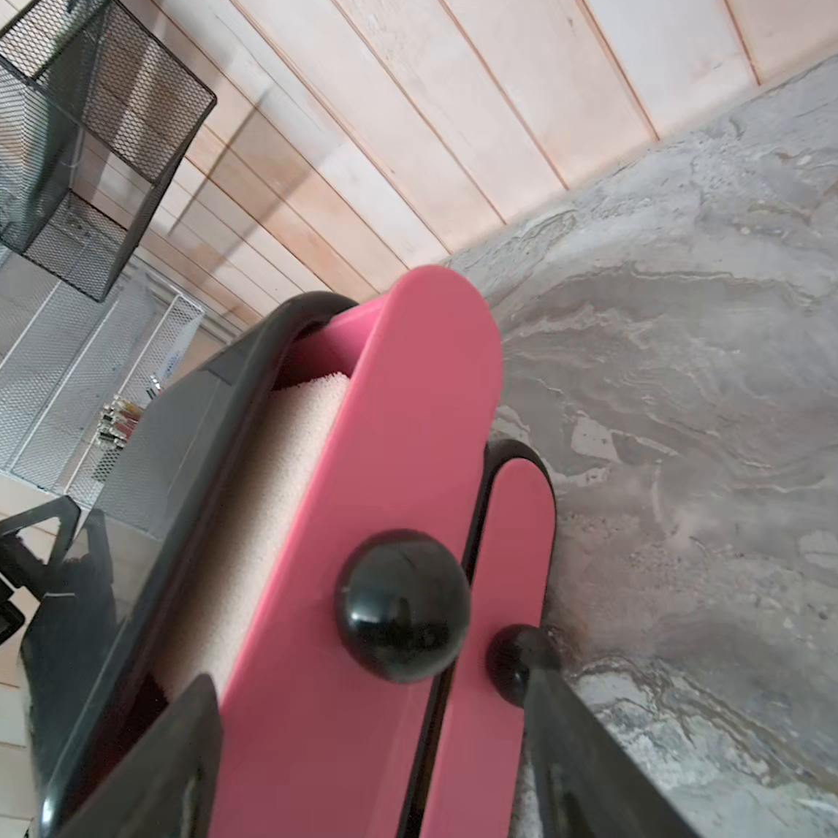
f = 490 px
**In Hebrew reading order, which of the round black knob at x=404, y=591 or the pale cream sponge would be read first?
1. the round black knob
2. the pale cream sponge**
1

**If a person looks straight into the lens, is the pale cream sponge on their right side relative to the round black knob?
1. no
2. yes**
2

